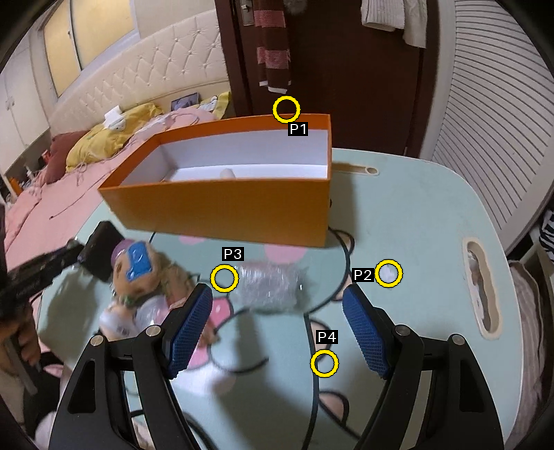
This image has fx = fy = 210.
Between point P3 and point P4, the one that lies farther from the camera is point P3.
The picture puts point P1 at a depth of 29.1 inches.
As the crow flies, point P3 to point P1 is 30.6 inches.
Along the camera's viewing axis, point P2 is 5.7 inches out.
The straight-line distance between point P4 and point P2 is 3.2 inches.
